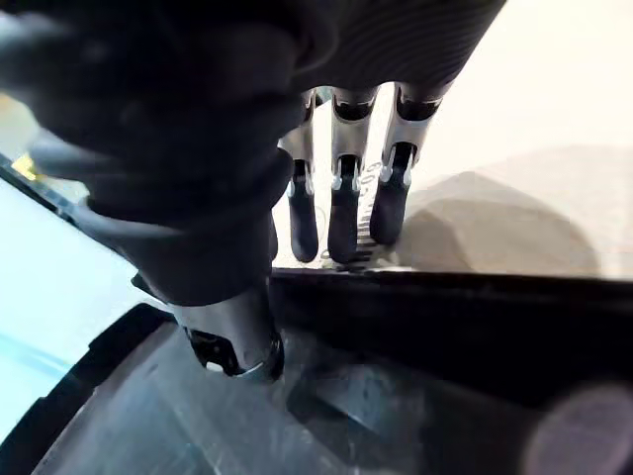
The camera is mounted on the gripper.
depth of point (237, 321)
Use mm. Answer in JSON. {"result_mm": 76}
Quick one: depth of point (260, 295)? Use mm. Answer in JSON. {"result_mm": 77}
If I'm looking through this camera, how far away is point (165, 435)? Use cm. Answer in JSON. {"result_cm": 14.5}
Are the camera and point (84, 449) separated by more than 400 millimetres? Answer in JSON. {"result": false}
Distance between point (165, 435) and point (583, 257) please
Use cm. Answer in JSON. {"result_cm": 17.9}
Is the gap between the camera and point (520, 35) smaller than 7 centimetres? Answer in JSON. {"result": false}
